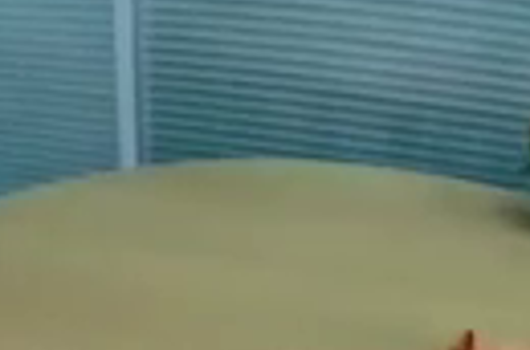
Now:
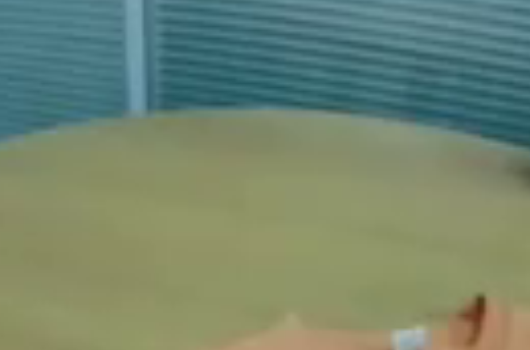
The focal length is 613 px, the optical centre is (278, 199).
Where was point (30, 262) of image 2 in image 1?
[39, 313]
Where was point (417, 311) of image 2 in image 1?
[410, 348]
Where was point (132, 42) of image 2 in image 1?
[123, 96]
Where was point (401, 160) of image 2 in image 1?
[387, 206]
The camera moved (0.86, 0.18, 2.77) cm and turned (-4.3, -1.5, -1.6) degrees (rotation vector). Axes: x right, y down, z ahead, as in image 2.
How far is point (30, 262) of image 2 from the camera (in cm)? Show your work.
Same point in image 1: (39, 313)
Lens distortion: too large to triangulate
Depth ≈ 44.4 cm
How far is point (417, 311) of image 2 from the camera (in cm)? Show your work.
Same point in image 1: (410, 348)
Lens distortion: small
With the camera's turn undone = (410, 348) rotated by (4.3, 1.5, 1.6) degrees = (421, 305)
Disparity in y = 305 − 311 = -6 px, too small to triangulate
Depth ≈ 43.6 cm
